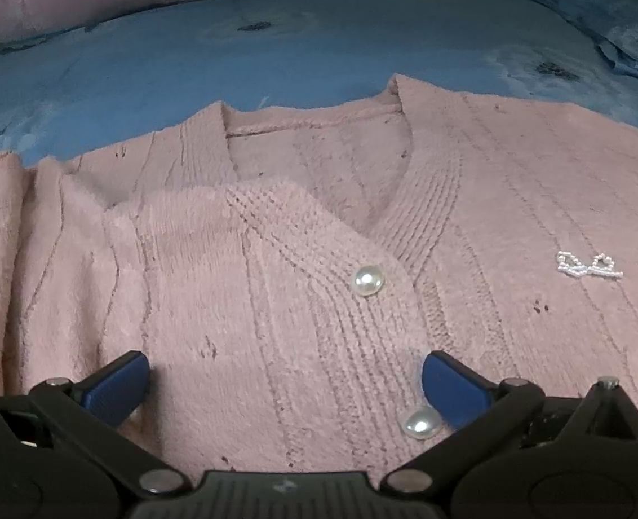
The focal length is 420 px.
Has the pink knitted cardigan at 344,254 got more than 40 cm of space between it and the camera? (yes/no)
no

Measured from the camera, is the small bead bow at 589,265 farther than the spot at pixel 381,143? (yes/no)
no

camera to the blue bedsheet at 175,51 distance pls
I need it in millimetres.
441 mm

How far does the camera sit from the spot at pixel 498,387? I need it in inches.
3.9 in

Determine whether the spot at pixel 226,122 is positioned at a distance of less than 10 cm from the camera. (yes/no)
no

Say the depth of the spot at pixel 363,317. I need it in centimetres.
15.8 cm

